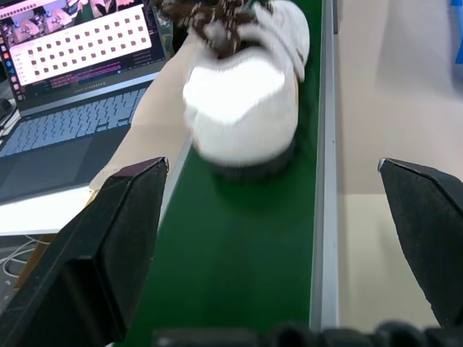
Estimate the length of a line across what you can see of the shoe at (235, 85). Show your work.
Real span: about 5.4 cm
Endpoints: (185, 84), (297, 87)
Apparent span = sqrt((297 - 185)^2 + (87 - 84)^2) = 112 px
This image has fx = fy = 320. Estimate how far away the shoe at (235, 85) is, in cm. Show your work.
Depth = focal length * real span / apparent span = 320 * 5.4 / 112 = 15.4 cm
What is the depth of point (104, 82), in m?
0.57
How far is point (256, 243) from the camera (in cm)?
14.1
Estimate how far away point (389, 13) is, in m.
0.40
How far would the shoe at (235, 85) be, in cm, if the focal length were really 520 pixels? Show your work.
Depth = focal length * real span / apparent span = 520 * 5.4 / 112 = 25.1 cm
